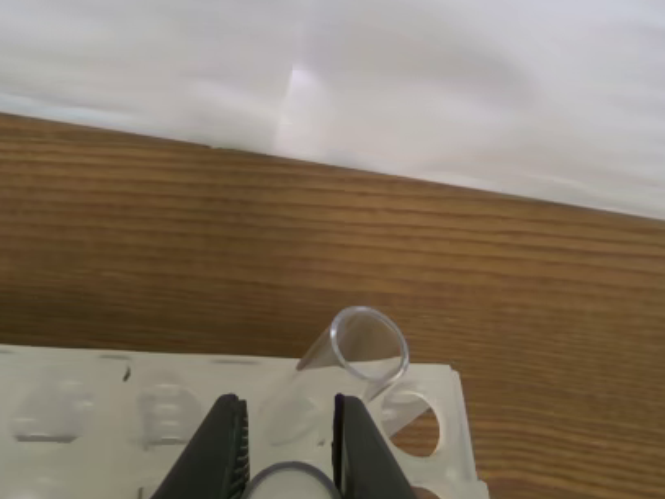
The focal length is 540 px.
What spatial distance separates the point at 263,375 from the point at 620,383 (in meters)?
0.210

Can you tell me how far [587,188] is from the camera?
1.051ft

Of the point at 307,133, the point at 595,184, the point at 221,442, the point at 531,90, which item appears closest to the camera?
the point at 221,442

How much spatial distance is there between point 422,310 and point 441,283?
0.80 inches

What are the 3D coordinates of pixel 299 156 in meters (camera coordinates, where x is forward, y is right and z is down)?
(0.301, -0.019, -0.052)

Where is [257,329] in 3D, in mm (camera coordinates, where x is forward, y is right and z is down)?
(239, -34, 36)

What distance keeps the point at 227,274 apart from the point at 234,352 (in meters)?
0.040

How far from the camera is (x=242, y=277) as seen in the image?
25.2 centimetres

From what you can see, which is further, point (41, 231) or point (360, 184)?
point (360, 184)

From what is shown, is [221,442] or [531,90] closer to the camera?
[221,442]

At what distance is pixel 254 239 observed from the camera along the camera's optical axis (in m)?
0.265

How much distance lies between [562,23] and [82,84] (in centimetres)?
22.4

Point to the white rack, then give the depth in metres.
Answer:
(15, 440), 0.113 metres

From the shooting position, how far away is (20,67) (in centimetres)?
25.3

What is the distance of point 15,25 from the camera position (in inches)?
9.23

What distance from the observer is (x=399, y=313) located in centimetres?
26.2

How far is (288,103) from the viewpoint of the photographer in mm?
272

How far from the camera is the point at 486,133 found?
28.7cm
